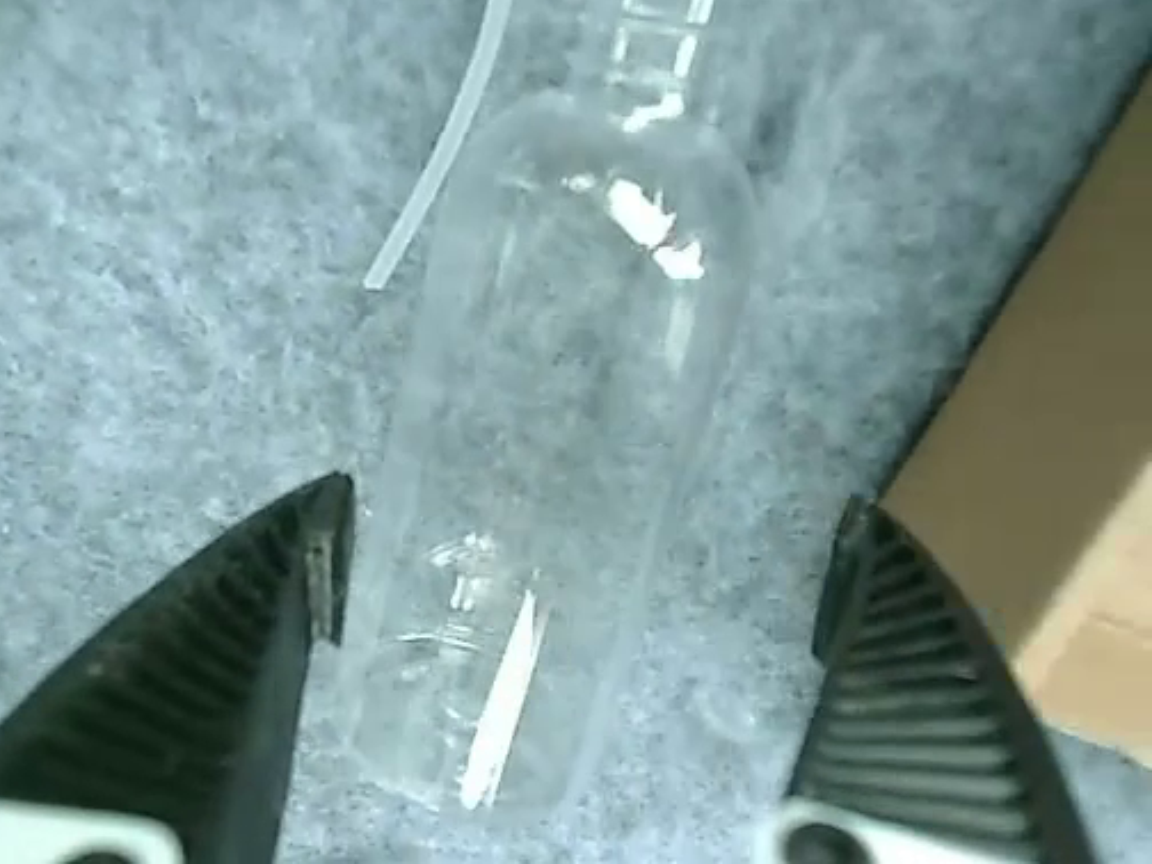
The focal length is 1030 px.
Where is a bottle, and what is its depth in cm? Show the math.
Pixel: (595, 225)
Endpoints: (410, 356), (703, 429)
Size in pixels = sqrt((703 - 410)^2 + (429 - 356)^2) = 302 px
True size ≈ 4.8 cm
Distance = focal length * true size / size in pixels = 1030 * 4.8 / 302 = 16.4 cm
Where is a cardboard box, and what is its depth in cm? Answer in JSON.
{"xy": [1022, 485], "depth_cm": 13.7}
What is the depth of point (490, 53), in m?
0.14
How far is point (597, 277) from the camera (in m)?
0.15
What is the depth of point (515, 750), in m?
0.18
